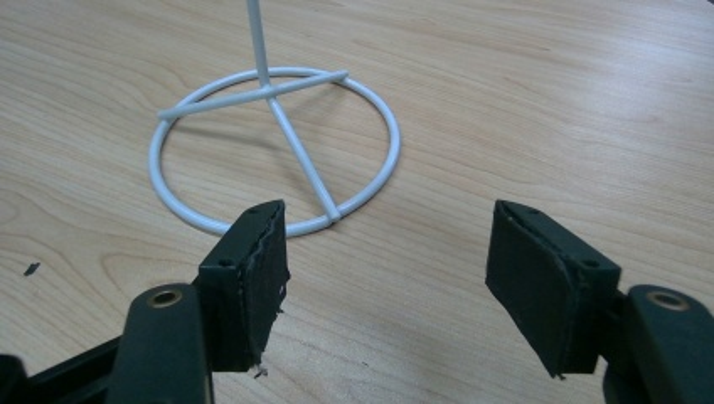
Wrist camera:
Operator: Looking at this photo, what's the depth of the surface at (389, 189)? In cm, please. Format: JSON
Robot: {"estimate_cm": 18.5}
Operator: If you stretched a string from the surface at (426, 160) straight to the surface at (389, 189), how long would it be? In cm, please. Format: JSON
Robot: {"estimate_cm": 3.0}
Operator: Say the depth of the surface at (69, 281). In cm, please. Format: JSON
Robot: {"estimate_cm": 14.9}
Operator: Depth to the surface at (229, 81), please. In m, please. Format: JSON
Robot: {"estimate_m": 0.236}
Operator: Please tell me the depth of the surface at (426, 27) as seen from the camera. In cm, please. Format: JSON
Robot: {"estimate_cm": 29.7}
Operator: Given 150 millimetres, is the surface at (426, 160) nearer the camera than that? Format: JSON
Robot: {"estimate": false}
